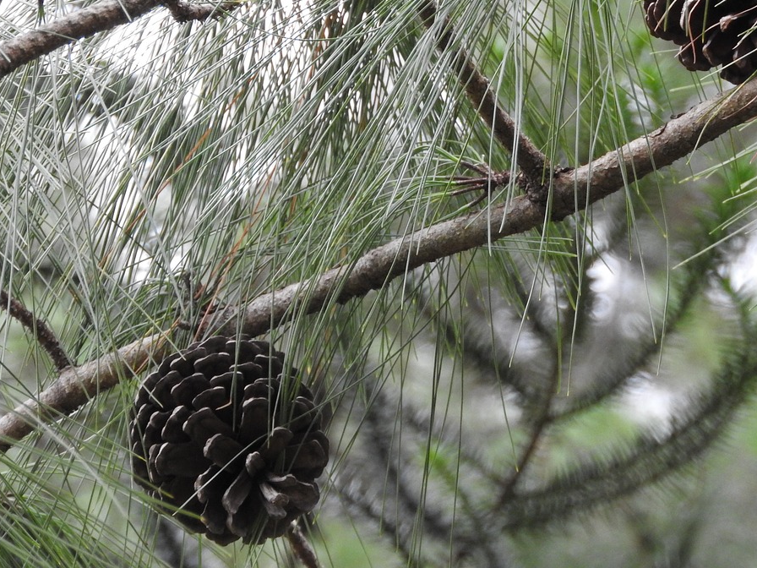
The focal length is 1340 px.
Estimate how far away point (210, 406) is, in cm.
45.2
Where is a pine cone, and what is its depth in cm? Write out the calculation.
Position in the image: (229, 440)
Edge pixels: (176, 354), (285, 532)
Size in pixels = sqrt((285 - 176)**2 + (532 - 354)**2) = 209 px
Actual size ~ 7.0 cm
Depth = focal length * actual size / size in pixels = 1340 * 7.0 / 209 = 44.9 cm
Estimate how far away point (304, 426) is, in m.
0.469
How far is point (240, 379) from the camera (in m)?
0.457
